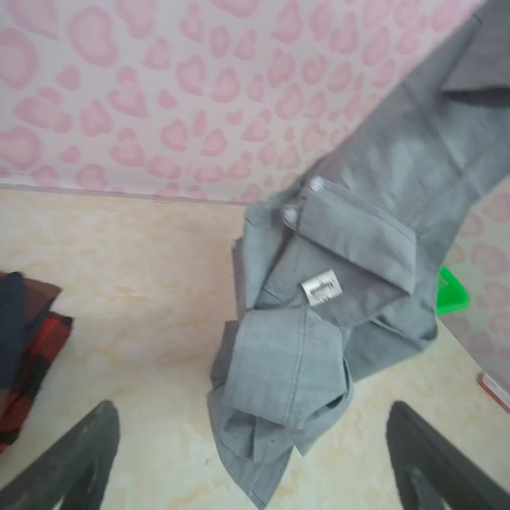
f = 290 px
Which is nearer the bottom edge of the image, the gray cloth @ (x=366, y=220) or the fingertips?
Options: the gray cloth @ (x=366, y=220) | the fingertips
the fingertips
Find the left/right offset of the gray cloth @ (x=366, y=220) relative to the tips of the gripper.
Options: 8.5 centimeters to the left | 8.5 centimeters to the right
8.5 centimeters to the right
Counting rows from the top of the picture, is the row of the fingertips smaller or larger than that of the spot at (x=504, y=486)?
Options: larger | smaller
smaller
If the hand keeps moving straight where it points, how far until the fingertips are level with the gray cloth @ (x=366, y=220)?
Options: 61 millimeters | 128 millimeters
128 millimeters
